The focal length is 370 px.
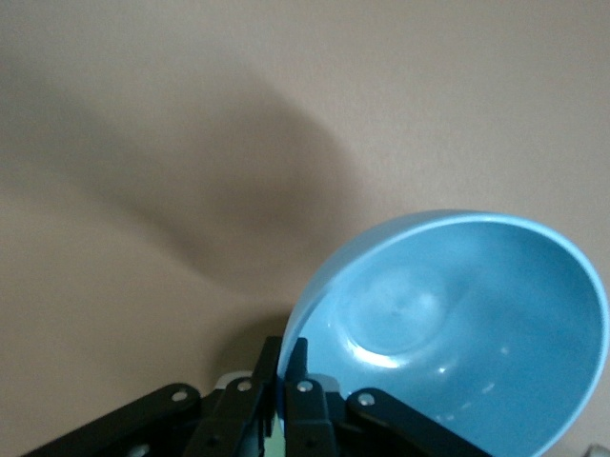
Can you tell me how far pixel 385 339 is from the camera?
194 mm

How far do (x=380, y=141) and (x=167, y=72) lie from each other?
14.7 cm

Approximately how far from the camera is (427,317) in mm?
191

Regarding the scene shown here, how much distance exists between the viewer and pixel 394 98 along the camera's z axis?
0.252 metres

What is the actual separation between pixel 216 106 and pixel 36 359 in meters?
0.240

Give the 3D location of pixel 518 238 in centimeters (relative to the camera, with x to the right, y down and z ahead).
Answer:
(8.7, 0.2, 15.2)

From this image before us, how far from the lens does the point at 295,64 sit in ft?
0.771

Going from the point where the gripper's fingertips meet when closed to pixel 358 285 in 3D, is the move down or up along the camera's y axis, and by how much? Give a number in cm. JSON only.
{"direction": "up", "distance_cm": 3.6}

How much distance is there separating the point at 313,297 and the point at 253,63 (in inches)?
6.68

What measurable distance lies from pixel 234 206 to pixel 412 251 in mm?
139

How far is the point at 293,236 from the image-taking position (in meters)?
0.279

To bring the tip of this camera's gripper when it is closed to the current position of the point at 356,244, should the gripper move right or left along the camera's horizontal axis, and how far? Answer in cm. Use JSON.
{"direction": "right", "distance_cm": 2.9}

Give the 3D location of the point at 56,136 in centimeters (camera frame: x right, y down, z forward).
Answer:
(-15.7, -6.0, 22.9)

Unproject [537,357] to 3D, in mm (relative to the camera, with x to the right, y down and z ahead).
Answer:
(104, 57, 166)

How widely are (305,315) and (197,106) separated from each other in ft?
0.555

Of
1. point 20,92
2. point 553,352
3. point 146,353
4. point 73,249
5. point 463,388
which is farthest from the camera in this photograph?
point 146,353

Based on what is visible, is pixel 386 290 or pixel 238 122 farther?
pixel 238 122

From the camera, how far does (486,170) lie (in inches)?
11.16

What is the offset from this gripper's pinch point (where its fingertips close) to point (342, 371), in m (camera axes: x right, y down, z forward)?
(0.028, 0.008, 0.022)

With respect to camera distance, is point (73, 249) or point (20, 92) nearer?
point (20, 92)

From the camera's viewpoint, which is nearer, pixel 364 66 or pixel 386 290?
pixel 386 290

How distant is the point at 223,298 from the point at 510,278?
0.203 m

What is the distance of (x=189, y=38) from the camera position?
221mm

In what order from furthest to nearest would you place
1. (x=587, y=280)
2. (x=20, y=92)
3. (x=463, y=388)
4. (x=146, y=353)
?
(x=146, y=353) > (x=20, y=92) > (x=463, y=388) > (x=587, y=280)

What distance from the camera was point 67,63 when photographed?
0.707 ft

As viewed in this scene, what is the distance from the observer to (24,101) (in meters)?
0.219

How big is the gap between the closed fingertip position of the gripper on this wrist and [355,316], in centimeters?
4.6
